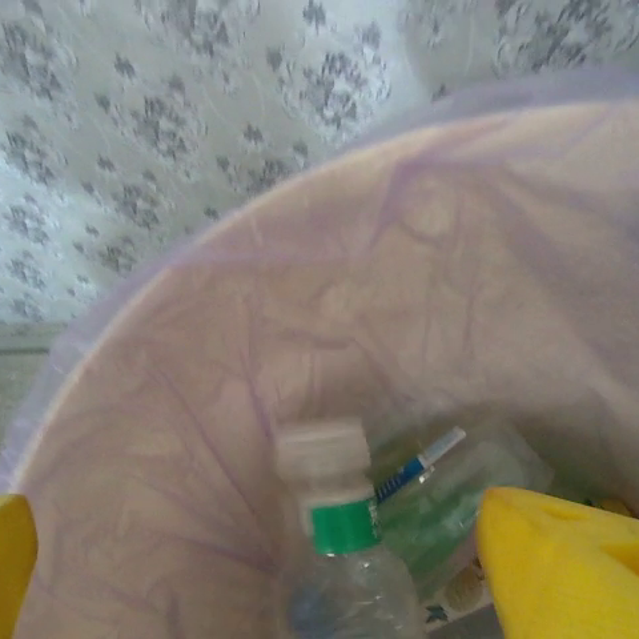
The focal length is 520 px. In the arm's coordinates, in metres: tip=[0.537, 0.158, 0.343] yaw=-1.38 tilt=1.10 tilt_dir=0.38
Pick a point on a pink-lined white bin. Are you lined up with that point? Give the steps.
Pink-lined white bin: pixel (196, 400)
Where the gripper would land if lowered vertically: (393, 617)
Offset right in the image: about -0.048 m
Offset up in the image: about 0.065 m
Image right, in the arm's axes = (cos(yaw), sin(yaw)) = (cos(-1.38), sin(-1.38)) = (0.190, -0.982)
Image up, in the arm's axes = (-sin(yaw), cos(yaw)) = (0.982, 0.190)
Move = offset right * image right + offset up * image up = -0.048 * (0.190, -0.982) + 0.065 * (0.982, 0.190) = (0.055, 0.059) m
New position = tip + move = (0.537, 0.158) + (0.055, 0.059) = (0.592, 0.217) m
Distance to move = sqrt(0.055^2 + 0.059^2) = 0.081 m
Lined up (within 0.02 m)? 0.081 >= 0.02, so no
